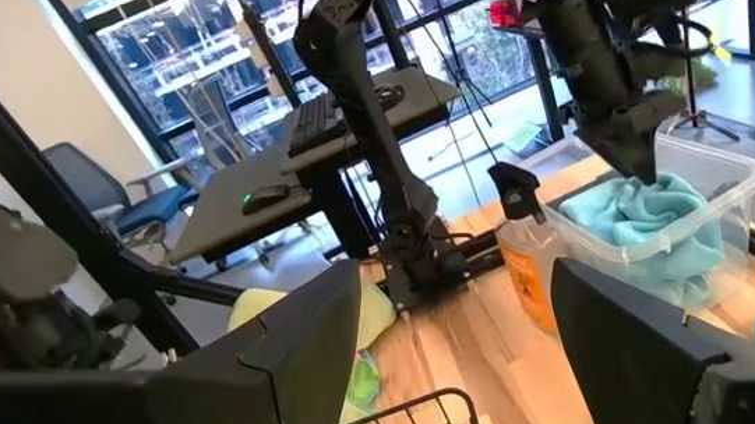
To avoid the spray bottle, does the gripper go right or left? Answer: left
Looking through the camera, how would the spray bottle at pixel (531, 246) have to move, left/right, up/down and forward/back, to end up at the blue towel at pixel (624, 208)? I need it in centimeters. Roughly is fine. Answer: 11 right; 4 up; 2 forward
